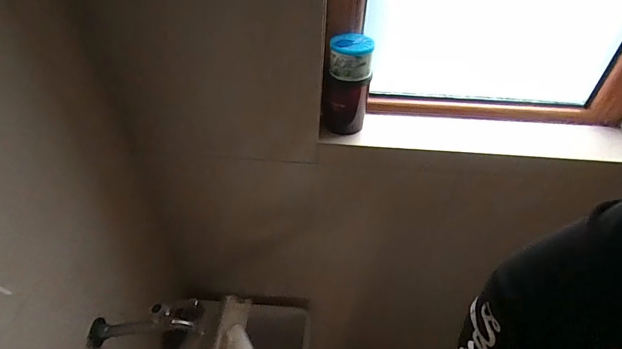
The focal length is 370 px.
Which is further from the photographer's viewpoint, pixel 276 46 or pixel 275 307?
pixel 275 307

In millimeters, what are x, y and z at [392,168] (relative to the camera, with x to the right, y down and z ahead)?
(151, -11, 671)

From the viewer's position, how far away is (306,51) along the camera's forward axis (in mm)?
573

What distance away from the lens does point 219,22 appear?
0.560 meters

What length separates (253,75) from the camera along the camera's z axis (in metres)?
0.618

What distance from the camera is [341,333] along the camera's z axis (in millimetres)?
1110

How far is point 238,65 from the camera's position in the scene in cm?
60.6

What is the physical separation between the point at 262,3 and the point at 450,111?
404mm

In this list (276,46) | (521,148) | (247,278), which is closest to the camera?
(276,46)

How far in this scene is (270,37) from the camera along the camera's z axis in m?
0.569

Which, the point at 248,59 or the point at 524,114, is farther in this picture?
the point at 524,114

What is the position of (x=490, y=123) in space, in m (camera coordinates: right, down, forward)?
(0.345, -0.098, 0.698)

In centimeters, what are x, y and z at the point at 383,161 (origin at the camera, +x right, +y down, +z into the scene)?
(13.1, -2.3, 66.0)

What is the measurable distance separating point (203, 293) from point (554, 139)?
90.8 cm

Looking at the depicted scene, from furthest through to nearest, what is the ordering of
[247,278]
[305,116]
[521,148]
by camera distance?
[247,278] > [521,148] > [305,116]

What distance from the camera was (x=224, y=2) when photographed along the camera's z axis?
21.21 inches

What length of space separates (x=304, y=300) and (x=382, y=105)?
0.579 meters

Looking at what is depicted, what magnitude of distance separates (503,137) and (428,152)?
196 mm

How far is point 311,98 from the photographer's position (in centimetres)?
62.4

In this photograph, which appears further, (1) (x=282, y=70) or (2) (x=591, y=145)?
(2) (x=591, y=145)

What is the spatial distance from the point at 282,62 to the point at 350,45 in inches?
4.42

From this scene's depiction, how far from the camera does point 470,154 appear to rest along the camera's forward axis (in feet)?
2.043

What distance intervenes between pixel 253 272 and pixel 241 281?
50 millimetres
